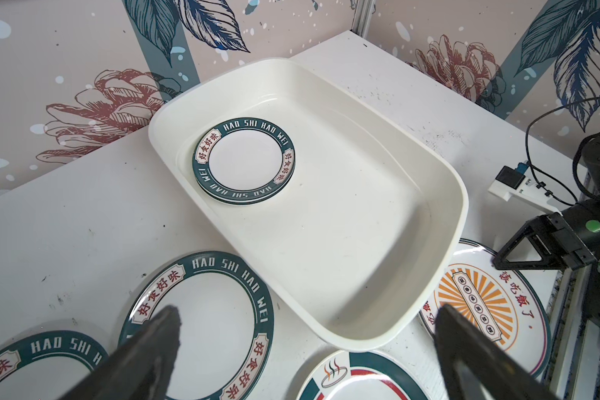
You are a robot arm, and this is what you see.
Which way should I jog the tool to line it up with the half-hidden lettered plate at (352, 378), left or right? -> right
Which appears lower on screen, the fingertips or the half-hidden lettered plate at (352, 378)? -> In the image, the half-hidden lettered plate at (352, 378) appears lower than the fingertips.
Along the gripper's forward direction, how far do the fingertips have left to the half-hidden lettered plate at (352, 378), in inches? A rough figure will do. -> Close to 4 in.
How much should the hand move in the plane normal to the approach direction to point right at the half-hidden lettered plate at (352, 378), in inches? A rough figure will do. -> Go 2 in to the right and 11 in down.
